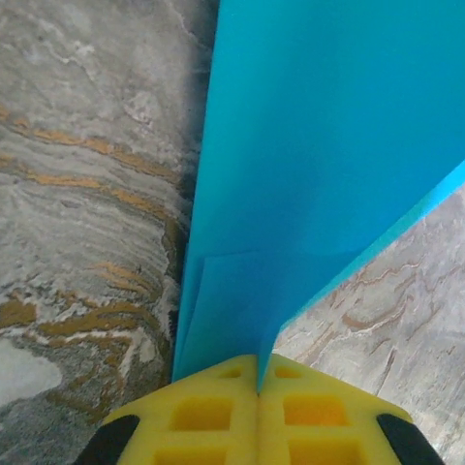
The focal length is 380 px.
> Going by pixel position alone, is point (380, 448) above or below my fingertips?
below
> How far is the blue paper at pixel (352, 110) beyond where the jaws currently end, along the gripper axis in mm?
approximately 13 millimetres
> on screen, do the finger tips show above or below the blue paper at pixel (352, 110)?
below
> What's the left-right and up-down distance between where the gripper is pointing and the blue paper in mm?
20 millimetres right, 61 millimetres up
